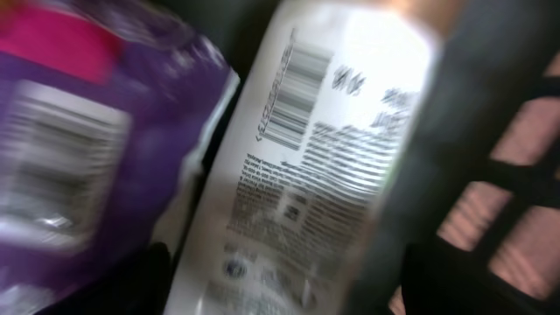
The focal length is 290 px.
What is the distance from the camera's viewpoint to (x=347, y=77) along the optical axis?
0.071m

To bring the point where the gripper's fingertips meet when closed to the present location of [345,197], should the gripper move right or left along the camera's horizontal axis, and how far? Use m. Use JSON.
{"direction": "right", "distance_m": 0.018}

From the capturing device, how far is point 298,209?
0.254ft

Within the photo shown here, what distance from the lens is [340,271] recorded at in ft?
0.261

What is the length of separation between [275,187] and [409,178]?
0.069 metres

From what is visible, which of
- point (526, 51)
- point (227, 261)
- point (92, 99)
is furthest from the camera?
point (526, 51)

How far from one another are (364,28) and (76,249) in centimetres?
8.5

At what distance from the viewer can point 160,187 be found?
0.075 metres

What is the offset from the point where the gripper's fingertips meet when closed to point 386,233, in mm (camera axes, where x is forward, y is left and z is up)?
(27, -46, 2)

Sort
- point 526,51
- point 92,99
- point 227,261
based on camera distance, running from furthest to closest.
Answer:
point 526,51, point 227,261, point 92,99

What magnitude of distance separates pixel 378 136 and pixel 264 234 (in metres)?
0.041

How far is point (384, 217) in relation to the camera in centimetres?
12.1

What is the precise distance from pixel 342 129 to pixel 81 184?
0.062 m

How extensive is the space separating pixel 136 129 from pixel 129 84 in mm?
10

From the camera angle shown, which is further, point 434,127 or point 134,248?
point 434,127

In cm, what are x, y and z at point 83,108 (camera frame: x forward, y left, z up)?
(6.0, 4.2, 1.1)

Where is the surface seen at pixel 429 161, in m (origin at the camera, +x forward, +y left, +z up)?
(0.116, -0.061, -0.001)

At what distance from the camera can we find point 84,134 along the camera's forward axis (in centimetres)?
6.1

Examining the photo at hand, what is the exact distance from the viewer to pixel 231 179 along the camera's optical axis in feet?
0.269

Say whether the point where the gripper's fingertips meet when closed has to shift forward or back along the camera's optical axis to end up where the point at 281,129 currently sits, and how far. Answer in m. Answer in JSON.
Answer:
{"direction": "back", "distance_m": 0.020}

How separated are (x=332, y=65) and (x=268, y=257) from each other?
2.17 inches

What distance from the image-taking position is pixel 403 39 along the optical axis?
0.229 ft

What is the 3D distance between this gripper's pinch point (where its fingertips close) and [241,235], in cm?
2.0

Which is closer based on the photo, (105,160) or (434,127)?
(105,160)

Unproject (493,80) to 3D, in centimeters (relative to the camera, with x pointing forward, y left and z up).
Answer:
(11.0, -8.3, 3.1)

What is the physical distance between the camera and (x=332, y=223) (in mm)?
77

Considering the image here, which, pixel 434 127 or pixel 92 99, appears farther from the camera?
pixel 434 127
